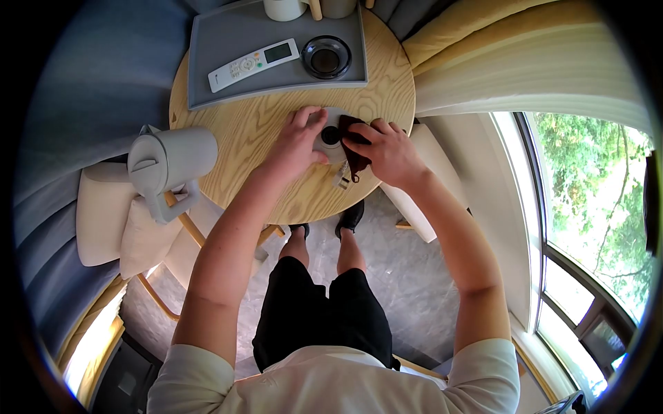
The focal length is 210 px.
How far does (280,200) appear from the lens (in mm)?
465

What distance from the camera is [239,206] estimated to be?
29.6 cm

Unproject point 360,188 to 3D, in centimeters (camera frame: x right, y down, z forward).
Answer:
(5.2, -3.8, 47.7)

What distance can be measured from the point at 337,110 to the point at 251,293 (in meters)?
1.499

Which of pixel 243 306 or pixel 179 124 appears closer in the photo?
pixel 179 124

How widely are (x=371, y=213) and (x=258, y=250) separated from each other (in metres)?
0.704

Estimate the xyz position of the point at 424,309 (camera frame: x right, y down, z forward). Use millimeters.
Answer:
(789, 947, 1645)

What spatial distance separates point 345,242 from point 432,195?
2.642ft

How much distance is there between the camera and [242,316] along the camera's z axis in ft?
5.145

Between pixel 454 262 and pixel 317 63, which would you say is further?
pixel 317 63

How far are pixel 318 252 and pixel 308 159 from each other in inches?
41.60

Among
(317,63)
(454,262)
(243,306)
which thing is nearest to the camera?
(454,262)

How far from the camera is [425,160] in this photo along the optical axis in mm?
806

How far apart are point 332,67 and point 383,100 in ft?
0.431

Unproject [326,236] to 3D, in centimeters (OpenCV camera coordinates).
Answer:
(-7.1, 19.7, 130.8)

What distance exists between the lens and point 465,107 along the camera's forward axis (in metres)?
0.453

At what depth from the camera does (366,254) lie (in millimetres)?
1362

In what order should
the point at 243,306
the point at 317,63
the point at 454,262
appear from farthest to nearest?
the point at 243,306, the point at 317,63, the point at 454,262

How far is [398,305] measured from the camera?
157.3 centimetres

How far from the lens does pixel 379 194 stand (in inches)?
49.01

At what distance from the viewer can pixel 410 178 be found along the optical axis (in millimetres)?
337

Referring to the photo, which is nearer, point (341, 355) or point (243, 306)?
point (341, 355)

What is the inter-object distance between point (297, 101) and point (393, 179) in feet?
0.826
